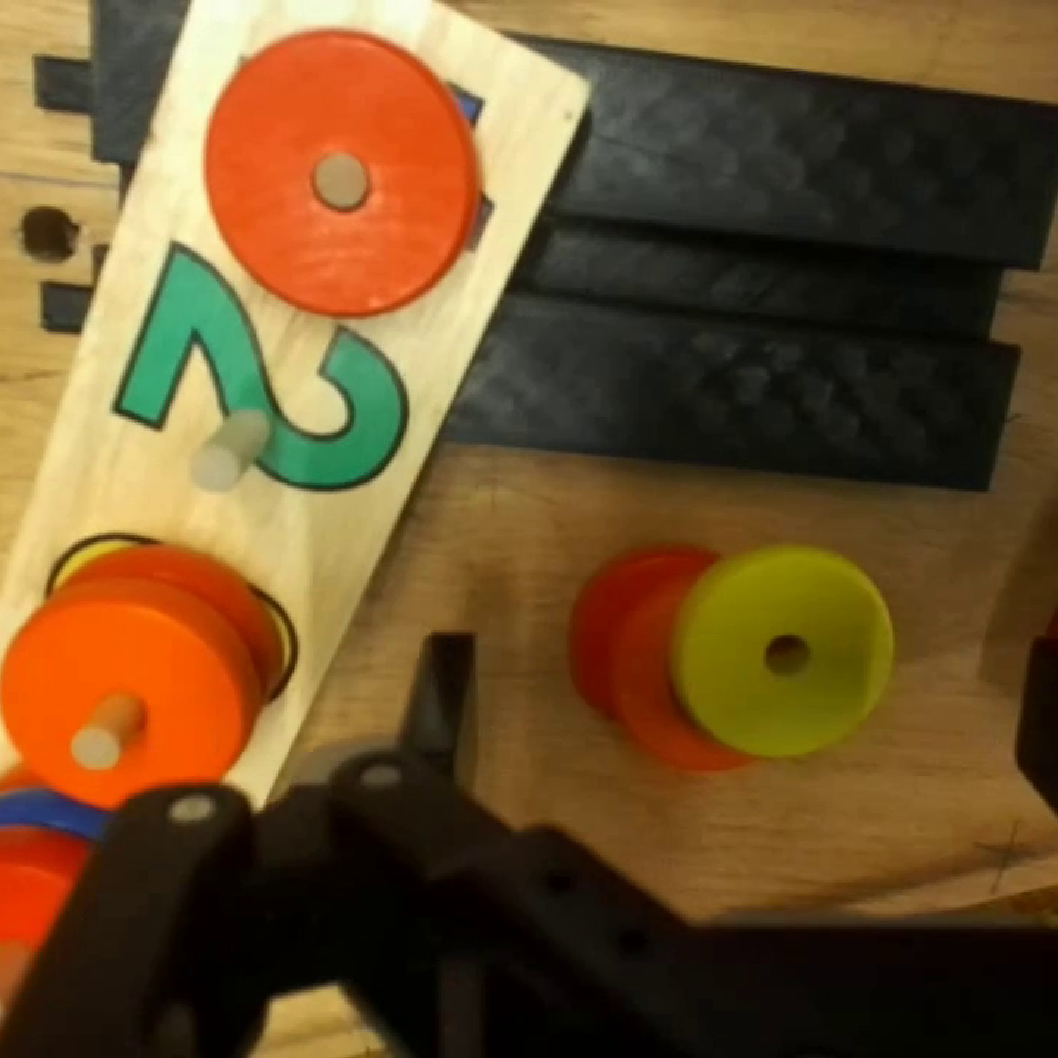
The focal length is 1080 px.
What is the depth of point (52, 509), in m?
0.167
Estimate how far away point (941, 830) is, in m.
0.223
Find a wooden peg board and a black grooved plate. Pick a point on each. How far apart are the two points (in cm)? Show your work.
Wooden peg board: at (328, 535), depth ≈ 17.0 cm
Black grooved plate: at (813, 169), depth ≈ 17.0 cm
Gap in the image plane ≈ 9.6 cm
Depth gap = 17.0 - 17.0 = 0.0 cm
Distance = √(gap in the image plane² + depth gap²) = √(9.6² + 0.0²) = 9.6 cm
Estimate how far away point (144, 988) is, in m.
0.085
